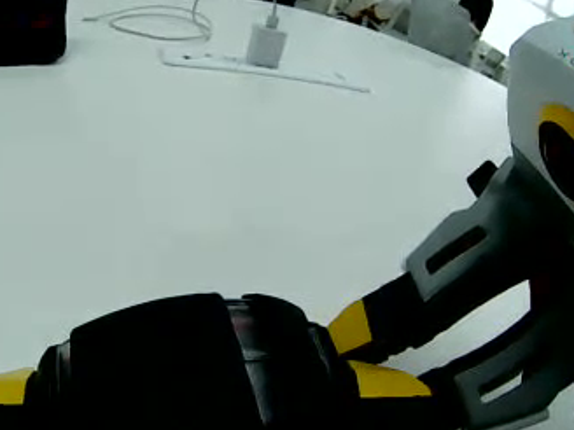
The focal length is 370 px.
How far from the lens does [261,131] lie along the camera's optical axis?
0.322 m

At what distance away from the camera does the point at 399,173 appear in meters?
0.349

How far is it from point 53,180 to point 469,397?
0.243 meters

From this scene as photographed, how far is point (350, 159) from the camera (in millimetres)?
336

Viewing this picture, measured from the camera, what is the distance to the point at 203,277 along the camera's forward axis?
0.618 ft

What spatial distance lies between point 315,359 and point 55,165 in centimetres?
21.2

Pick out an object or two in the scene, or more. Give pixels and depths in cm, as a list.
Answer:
- tape measure (177, 360): 6.7 cm

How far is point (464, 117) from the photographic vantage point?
624 mm

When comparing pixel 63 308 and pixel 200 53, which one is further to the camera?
pixel 200 53

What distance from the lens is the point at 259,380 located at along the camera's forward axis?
71 millimetres

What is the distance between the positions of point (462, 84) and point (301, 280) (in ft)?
3.064

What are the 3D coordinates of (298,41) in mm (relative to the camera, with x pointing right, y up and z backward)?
(32, 316, -630)

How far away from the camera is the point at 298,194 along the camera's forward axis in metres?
0.269

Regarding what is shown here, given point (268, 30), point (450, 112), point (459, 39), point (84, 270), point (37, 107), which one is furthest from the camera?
point (459, 39)

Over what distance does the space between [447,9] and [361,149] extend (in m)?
1.479

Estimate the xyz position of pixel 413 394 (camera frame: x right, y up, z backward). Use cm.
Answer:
(3.6, -4.7, -8.7)

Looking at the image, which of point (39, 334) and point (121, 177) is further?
point (121, 177)

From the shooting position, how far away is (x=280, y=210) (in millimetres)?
250
